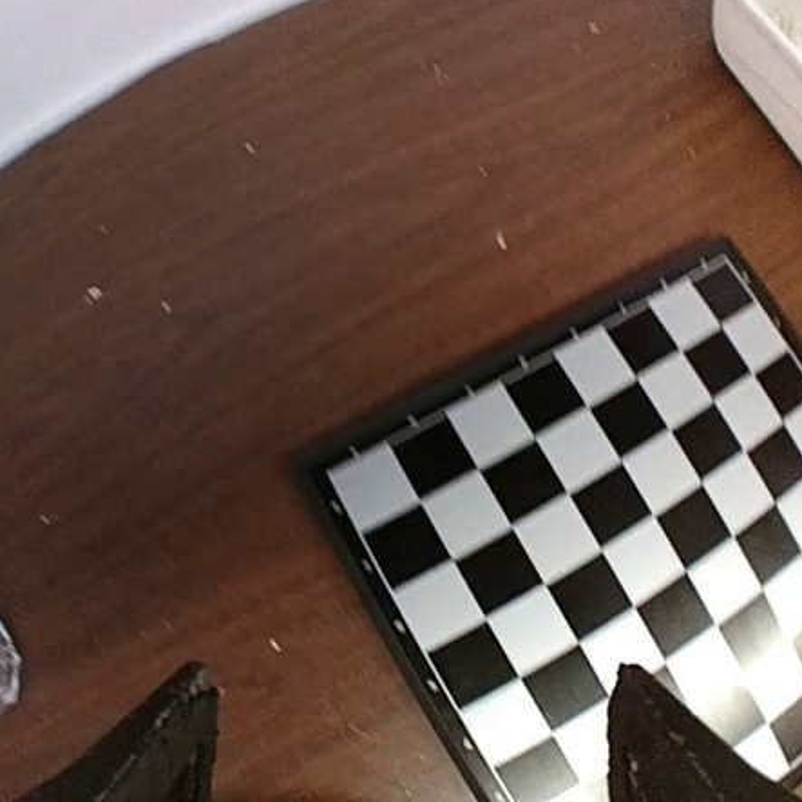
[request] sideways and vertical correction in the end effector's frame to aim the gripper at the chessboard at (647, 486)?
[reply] 4.5 in to the right and 2.9 in down.
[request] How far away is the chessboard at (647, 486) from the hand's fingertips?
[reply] 8.6 in.
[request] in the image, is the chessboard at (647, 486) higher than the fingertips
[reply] Yes.
